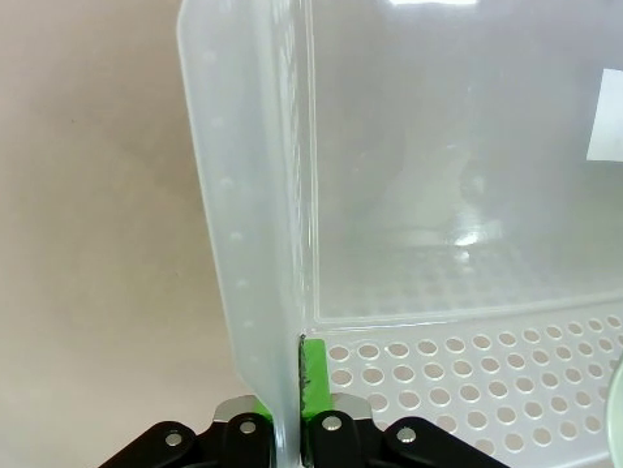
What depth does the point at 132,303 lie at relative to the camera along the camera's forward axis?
0.20 m

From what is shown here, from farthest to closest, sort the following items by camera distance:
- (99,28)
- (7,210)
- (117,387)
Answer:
(117,387) > (7,210) > (99,28)

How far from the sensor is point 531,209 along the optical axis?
185 mm

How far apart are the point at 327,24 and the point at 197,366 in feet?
0.56

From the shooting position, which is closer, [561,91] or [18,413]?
[561,91]

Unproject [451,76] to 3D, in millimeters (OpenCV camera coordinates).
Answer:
(50, -55, 155)

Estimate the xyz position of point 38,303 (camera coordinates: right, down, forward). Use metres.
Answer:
(-0.136, 0.035, 0.207)

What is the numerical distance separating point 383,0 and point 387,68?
0.078 ft

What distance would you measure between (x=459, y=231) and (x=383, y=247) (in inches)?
1.28

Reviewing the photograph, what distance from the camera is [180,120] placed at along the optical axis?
0.16 meters

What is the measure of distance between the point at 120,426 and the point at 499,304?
0.749 ft

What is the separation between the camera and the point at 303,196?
0.583 feet

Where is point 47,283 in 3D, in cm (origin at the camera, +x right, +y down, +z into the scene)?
(-12.5, 2.4, 20.0)

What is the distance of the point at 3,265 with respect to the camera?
0.20 m

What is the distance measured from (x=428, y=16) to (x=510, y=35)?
3.1cm

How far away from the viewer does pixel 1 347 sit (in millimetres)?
227

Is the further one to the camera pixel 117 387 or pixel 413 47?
pixel 117 387

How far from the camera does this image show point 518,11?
0.14 metres

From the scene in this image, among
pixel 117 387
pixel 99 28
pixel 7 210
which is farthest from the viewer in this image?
pixel 117 387

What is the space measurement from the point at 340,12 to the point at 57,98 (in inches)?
4.21

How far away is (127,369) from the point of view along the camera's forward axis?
22.9cm

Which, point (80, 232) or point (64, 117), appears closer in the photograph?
point (64, 117)

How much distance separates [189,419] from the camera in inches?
9.81
